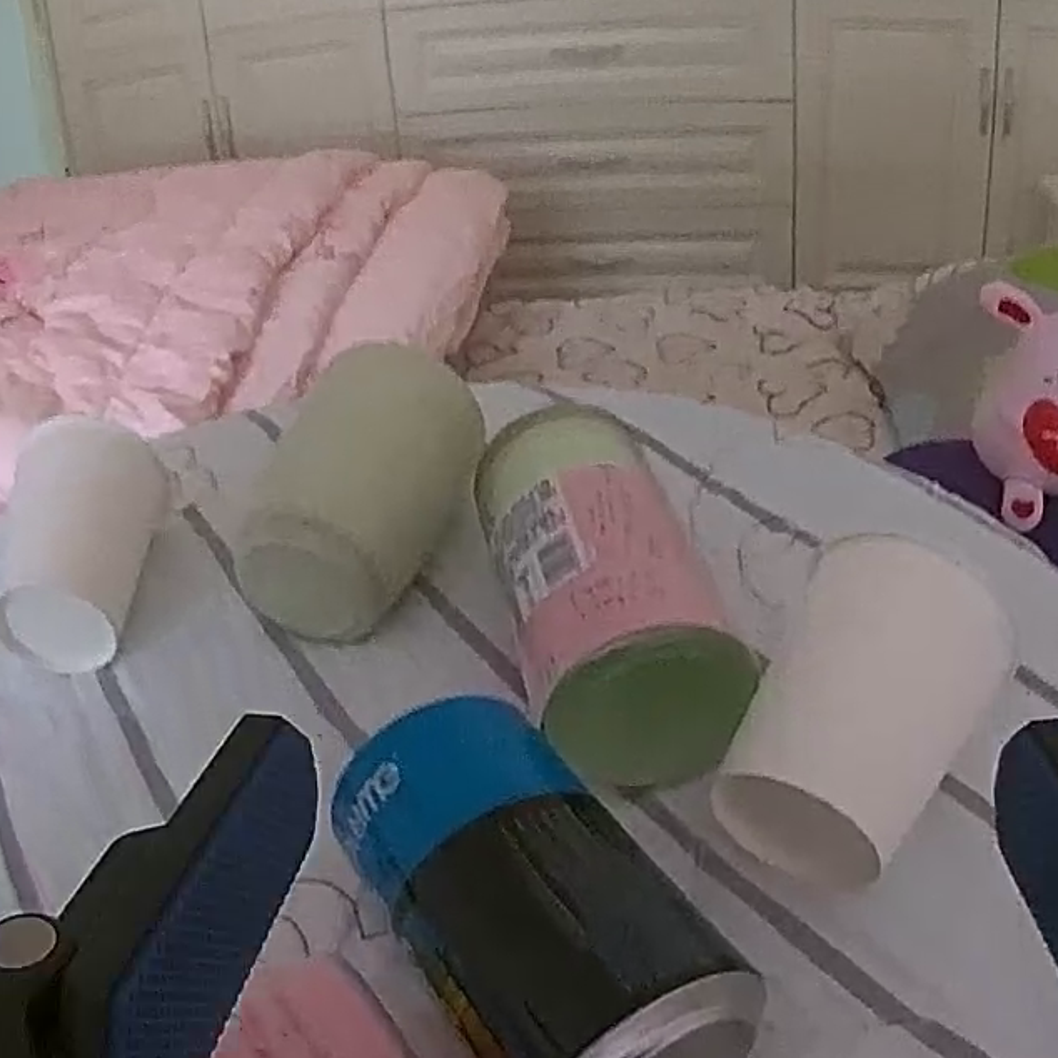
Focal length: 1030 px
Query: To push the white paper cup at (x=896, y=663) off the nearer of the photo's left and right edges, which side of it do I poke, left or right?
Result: left
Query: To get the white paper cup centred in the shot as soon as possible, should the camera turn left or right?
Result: right
